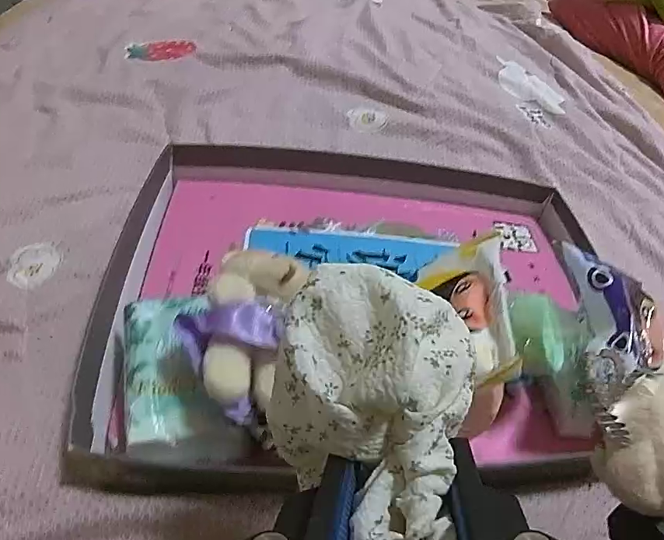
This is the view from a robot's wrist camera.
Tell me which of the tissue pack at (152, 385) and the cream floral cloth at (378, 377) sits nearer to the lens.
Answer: cream floral cloth
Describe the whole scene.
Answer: A shallow box with a pink base sits on a pinkish patterned bedspread. It holds several items, including a soft toy with a purple ribbon and some colorful plastic packages. In front, dark gripper jaws hold a bunched cream cloth with a small floral print.
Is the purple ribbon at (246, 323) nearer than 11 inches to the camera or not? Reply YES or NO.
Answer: YES
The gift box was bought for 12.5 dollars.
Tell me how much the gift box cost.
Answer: The gift box cost 12.5 dollars.
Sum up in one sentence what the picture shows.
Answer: A gripper holds a cream floral cloth item over a shallow box of soft toys and packaged goods on a patterned bedspread.
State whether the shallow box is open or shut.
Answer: The shallow box is open, with its contents visible.
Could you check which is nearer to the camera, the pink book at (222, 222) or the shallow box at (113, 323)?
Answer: shallow box
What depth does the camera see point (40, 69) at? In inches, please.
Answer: 15.9
